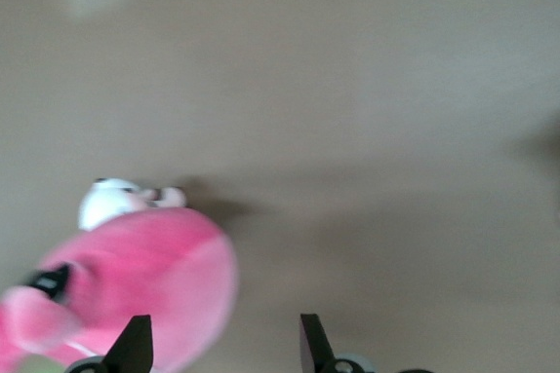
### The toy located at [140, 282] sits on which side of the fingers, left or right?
left

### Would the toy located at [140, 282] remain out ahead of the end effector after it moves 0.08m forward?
yep

